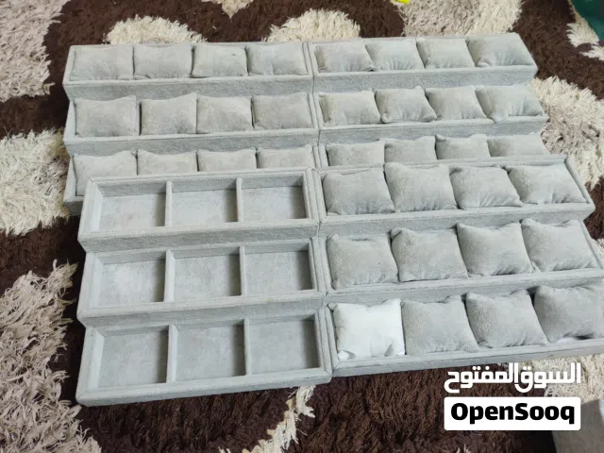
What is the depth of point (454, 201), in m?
0.634
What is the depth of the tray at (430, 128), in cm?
78.9
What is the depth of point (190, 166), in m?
0.711
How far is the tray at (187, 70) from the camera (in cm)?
76.7
